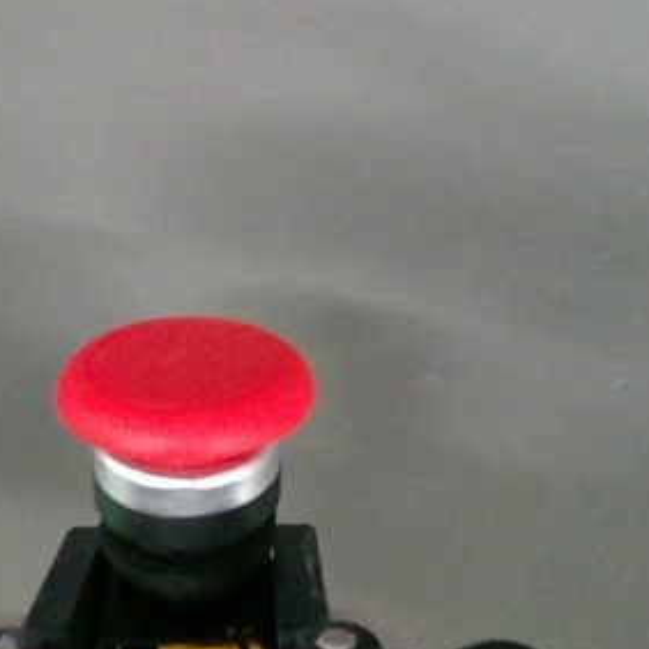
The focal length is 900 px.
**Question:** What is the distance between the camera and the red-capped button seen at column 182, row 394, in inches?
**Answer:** 4.9

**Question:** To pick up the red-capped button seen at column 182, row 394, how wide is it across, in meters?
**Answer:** 0.037

